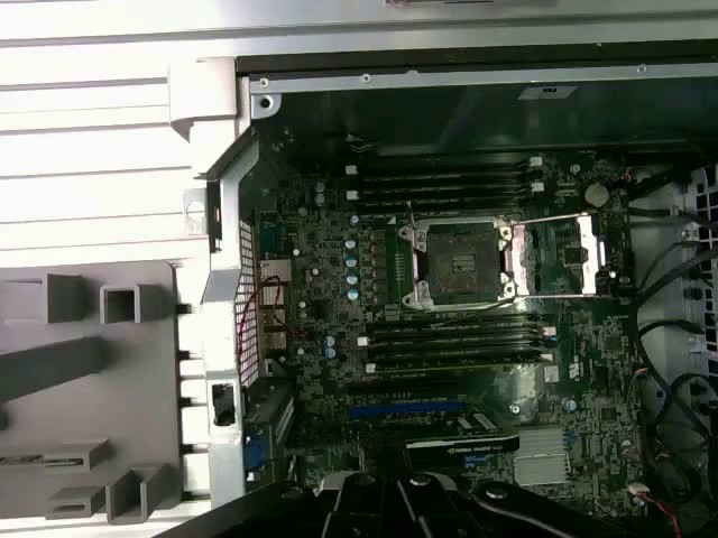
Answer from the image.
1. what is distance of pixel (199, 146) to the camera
Depth: 217 millimetres.
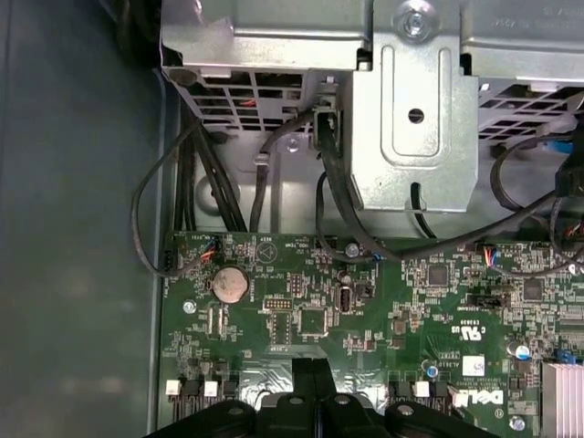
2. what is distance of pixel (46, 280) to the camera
Depth: 113 millimetres.
